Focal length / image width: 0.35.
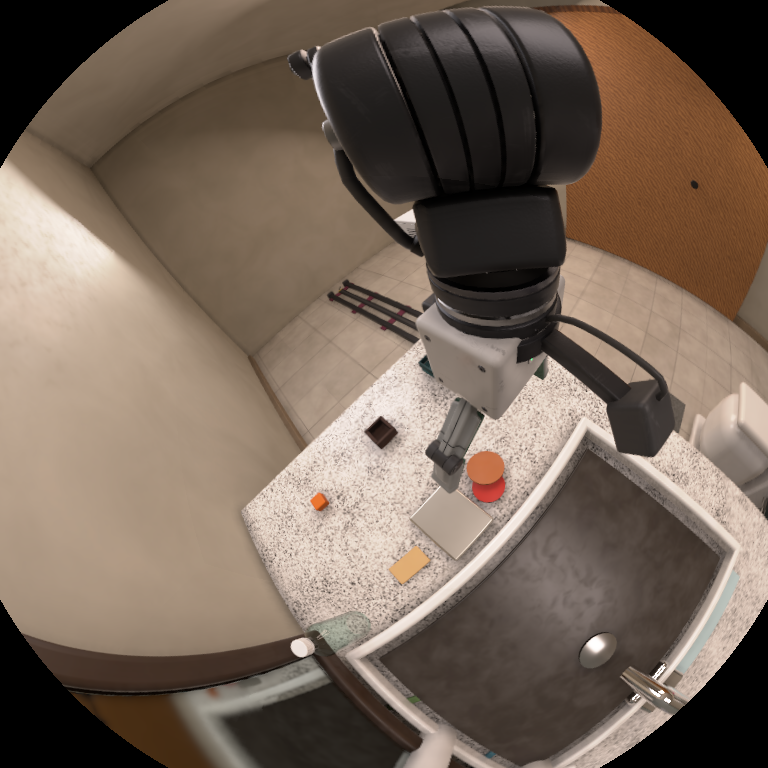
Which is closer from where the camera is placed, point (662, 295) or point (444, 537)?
point (444, 537)

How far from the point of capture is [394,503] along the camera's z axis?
471 mm

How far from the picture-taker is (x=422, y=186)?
2.54 inches

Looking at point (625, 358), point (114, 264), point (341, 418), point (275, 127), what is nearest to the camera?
point (341, 418)

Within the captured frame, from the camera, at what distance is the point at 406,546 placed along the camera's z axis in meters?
0.416

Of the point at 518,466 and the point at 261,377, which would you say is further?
the point at 261,377

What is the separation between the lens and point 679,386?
93.3 cm

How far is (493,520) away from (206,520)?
1.885 ft

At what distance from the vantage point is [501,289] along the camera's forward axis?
9.3 cm

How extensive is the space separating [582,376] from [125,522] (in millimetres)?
558

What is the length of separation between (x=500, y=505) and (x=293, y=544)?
16.96 inches

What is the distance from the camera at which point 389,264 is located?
2.692 meters

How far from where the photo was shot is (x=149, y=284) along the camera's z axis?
103.7 cm

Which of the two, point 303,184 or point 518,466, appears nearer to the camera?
point 518,466

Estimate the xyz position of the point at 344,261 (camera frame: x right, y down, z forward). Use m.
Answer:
(-0.446, -1.383, 2.757)

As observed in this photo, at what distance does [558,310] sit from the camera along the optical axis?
0.106 m

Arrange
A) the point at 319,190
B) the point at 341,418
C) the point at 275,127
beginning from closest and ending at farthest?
the point at 341,418, the point at 275,127, the point at 319,190

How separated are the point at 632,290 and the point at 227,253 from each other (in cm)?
356.6

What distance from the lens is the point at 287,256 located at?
2.327 meters

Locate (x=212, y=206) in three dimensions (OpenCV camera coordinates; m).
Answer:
(-1.490, -1.542, 1.600)

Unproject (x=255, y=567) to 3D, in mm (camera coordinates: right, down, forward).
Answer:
(-281, 401, 436)

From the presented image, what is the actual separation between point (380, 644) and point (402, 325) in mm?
1985

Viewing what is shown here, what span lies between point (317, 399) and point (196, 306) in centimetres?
142.8
